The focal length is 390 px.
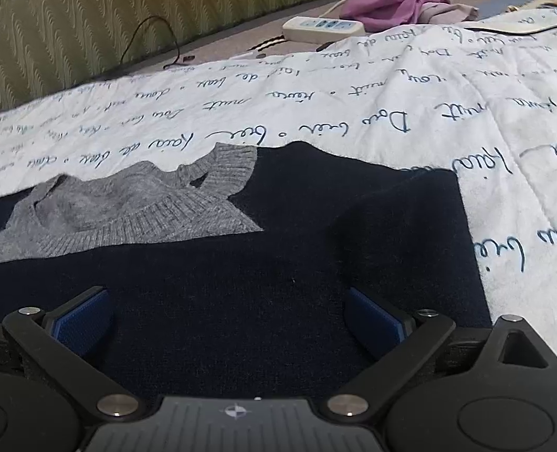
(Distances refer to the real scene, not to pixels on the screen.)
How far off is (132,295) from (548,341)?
0.171m

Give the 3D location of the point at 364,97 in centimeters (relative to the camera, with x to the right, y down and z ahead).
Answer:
(7.2, -10.3, 30.2)

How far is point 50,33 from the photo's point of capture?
28.59 inches

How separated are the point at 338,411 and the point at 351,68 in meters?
0.359

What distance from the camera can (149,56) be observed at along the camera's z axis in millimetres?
898

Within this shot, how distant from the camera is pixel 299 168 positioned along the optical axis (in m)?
0.225

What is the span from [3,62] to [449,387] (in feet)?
3.292

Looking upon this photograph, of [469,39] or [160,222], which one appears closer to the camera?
[160,222]

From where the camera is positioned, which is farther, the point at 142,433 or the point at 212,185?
the point at 212,185

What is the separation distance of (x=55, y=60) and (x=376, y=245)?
92.0cm

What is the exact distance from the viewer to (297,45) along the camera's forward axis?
0.659 m

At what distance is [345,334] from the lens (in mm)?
128

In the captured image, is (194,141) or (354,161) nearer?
(354,161)

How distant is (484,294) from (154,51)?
98.9cm

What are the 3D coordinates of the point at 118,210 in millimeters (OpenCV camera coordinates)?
(-98, -9, 225)

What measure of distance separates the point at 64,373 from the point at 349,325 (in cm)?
9.2

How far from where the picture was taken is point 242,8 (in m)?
0.992

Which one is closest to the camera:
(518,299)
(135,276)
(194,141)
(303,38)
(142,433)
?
(142,433)

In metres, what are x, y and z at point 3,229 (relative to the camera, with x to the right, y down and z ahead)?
(-0.211, 0.006, 0.247)

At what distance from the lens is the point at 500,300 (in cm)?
13.5

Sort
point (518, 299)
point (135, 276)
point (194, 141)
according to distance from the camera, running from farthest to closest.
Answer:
point (194, 141) > point (135, 276) > point (518, 299)

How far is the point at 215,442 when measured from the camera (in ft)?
0.164

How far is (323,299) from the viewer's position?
0.153 meters
